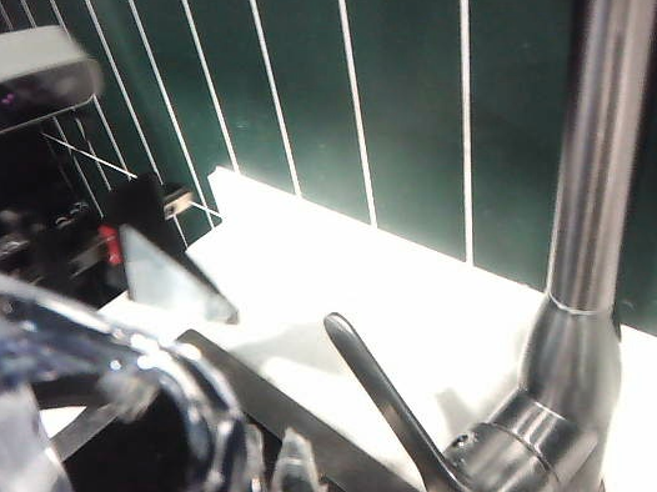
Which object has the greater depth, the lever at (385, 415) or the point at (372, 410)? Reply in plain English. As for the lever at (385, 415) and the point at (372, 410), the farther away is the point at (372, 410).
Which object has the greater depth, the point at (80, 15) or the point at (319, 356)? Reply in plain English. As for the point at (80, 15) and the point at (319, 356), the farther away is the point at (80, 15).
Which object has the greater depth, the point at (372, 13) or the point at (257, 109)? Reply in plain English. As for the point at (372, 13) and the point at (257, 109), the farther away is the point at (257, 109).
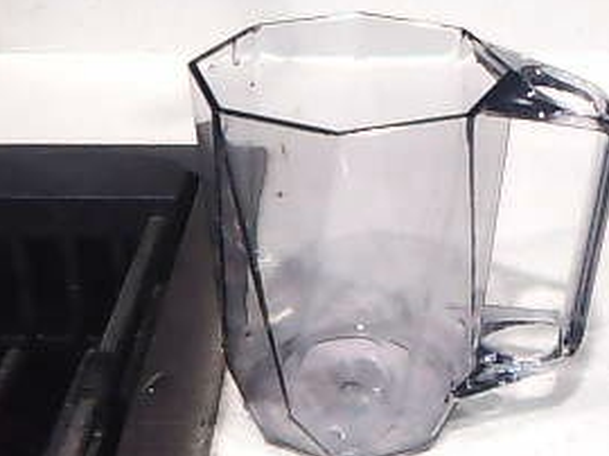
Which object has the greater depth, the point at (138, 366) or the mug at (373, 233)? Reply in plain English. As for the point at (138, 366) and the mug at (373, 233), the farther away is the point at (138, 366).
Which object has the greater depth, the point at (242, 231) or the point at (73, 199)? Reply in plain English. As for the point at (242, 231) and the point at (73, 199), the farther away is the point at (73, 199).
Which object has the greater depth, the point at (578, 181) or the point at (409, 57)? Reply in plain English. As for the point at (578, 181) and the point at (409, 57), the farther away is the point at (578, 181).
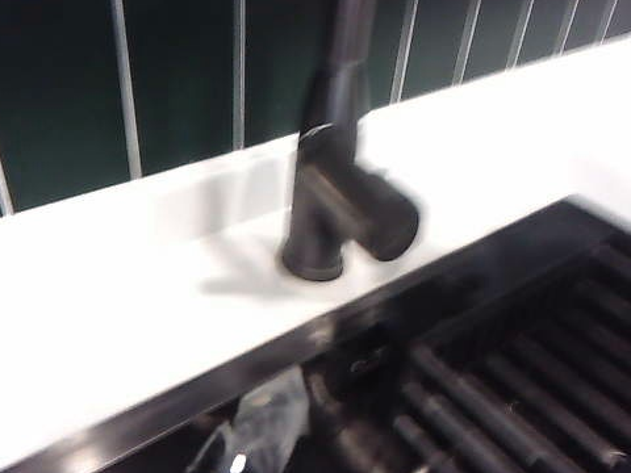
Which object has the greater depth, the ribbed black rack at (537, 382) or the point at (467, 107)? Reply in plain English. As for the ribbed black rack at (537, 382) and the point at (467, 107), the farther away is the point at (467, 107).
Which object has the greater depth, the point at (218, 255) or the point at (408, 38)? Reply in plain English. As for the point at (218, 255) and the point at (408, 38), the farther away is the point at (408, 38).
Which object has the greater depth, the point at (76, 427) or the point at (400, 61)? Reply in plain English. As for the point at (76, 427) and the point at (400, 61), the farther away is the point at (400, 61).
